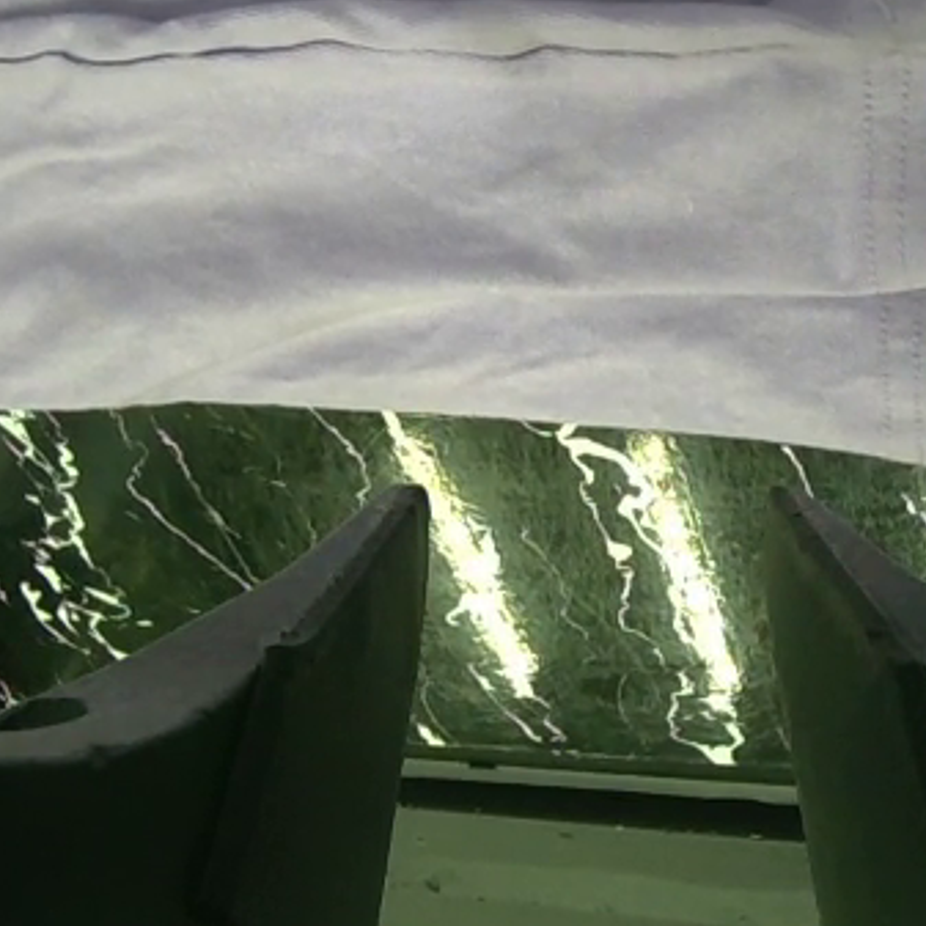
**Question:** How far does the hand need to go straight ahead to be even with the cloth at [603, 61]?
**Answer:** 8.8 centimetres

